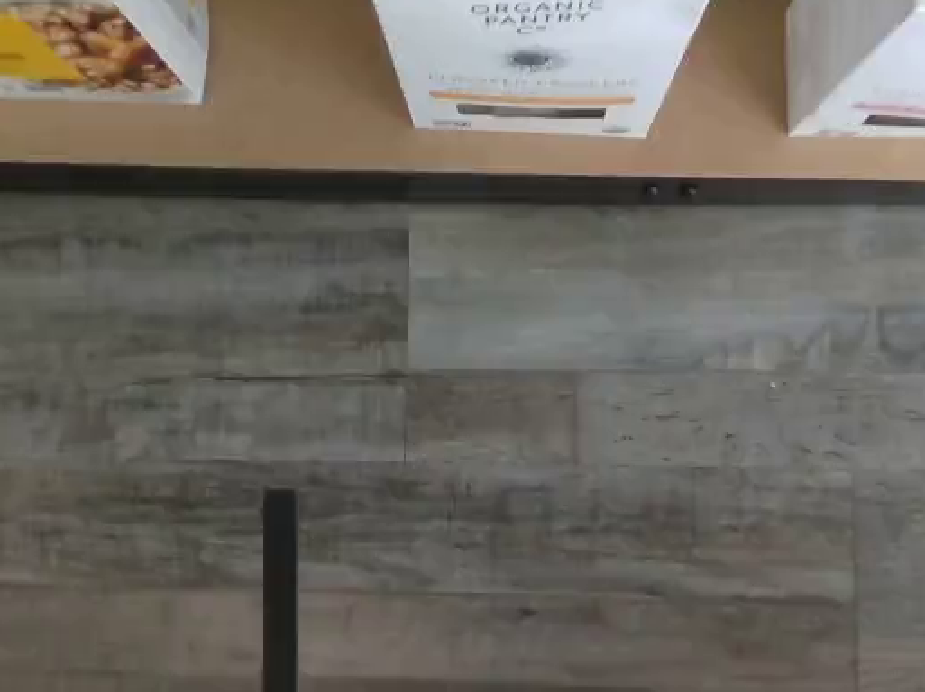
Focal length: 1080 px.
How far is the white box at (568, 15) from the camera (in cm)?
39.5
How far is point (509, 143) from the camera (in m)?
0.554
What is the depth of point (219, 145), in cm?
56.2
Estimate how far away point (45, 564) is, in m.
0.621
